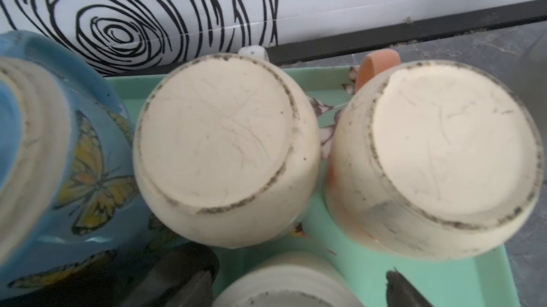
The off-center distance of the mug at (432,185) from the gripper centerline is 5.0 cm right.
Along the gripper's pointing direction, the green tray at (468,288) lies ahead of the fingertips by 4.2 cm.
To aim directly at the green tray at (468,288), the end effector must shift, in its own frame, down.
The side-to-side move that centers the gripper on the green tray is 11.4 cm right.
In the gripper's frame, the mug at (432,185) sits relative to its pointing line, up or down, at 3.4 cm up.
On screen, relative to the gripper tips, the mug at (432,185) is higher.
